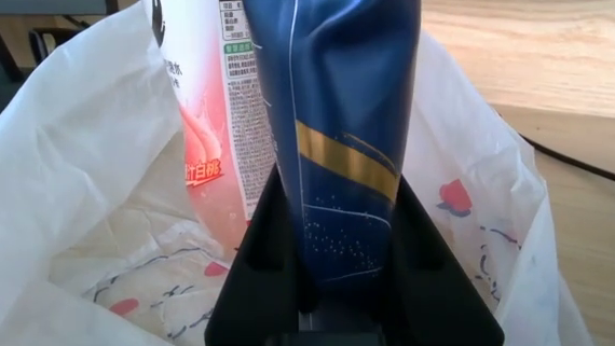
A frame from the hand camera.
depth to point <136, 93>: 22 cm.
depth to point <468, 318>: 7 cm.
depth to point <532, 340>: 12 cm.
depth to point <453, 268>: 8 cm.
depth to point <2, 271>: 14 cm.
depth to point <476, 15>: 34 cm.
